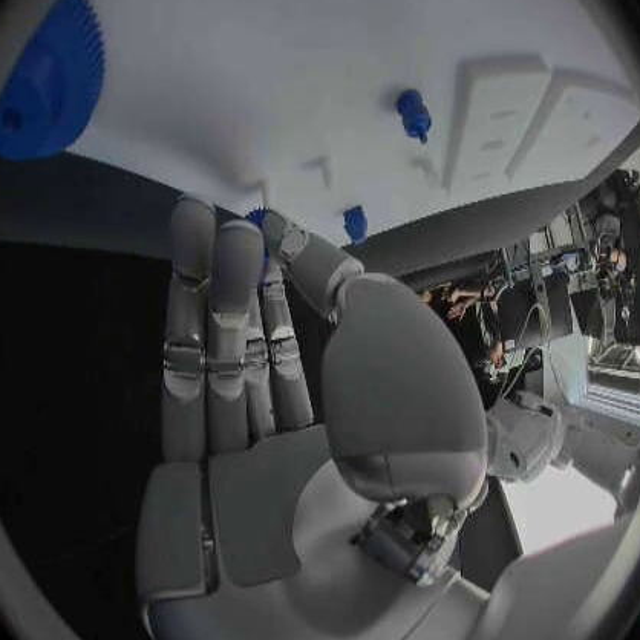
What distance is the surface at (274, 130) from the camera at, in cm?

8.2cm

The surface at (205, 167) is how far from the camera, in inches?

3.5in

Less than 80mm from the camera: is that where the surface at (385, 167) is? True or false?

false

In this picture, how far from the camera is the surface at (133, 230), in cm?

12.1cm

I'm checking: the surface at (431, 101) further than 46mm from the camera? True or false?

true

